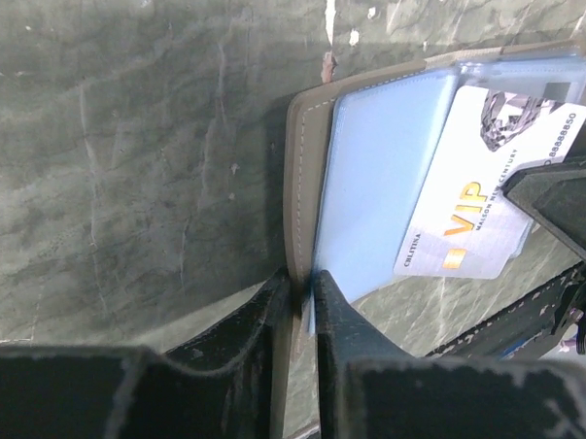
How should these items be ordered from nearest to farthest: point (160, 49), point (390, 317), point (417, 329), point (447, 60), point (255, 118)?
1. point (160, 49)
2. point (255, 118)
3. point (447, 60)
4. point (390, 317)
5. point (417, 329)

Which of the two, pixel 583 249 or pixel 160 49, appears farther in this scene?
pixel 583 249

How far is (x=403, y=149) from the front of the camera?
0.483 feet

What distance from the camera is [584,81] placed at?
160 mm

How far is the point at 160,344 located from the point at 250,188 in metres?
0.061

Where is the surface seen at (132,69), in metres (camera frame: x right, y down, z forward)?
(-0.037, -0.034, 0.099)

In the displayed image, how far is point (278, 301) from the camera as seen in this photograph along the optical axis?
0.112 meters

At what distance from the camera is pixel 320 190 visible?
139 mm

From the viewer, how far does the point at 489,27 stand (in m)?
0.151

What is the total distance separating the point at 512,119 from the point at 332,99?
2.91 inches

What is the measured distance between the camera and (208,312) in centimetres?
14.8

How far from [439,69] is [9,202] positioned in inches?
5.17

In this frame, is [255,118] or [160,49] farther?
[255,118]

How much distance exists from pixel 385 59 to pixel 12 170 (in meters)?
0.107

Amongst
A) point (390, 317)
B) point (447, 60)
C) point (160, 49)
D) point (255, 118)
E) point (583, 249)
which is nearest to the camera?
point (160, 49)

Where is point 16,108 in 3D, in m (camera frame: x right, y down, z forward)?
(-0.058, -0.023, 0.091)

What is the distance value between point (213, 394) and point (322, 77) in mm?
102

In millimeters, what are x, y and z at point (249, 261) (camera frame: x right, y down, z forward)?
(-15, 15, 146)

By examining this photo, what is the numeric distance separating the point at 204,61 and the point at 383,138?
0.064 m

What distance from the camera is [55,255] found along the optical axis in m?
0.110

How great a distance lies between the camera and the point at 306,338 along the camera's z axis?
177 millimetres

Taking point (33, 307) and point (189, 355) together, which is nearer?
point (189, 355)

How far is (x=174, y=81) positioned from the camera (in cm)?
10.5
